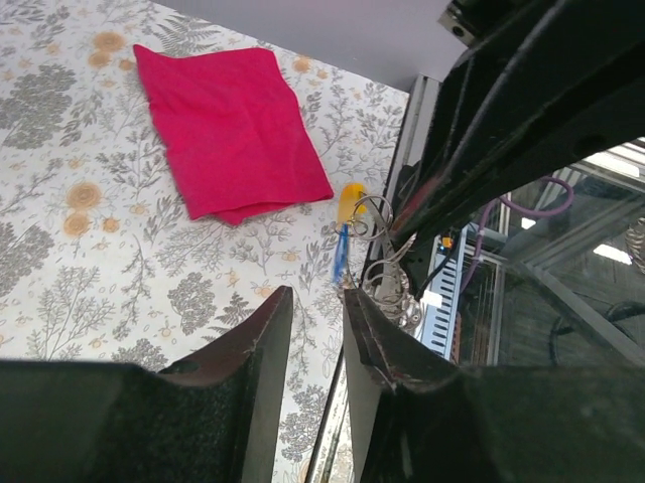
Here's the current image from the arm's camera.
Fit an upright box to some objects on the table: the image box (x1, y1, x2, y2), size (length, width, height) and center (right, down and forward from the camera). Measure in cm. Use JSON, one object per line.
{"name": "red cloth", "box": [134, 45, 333, 225], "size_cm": [29.3, 20.4, 3.2], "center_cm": [-12.8, -16.5, 56.3]}

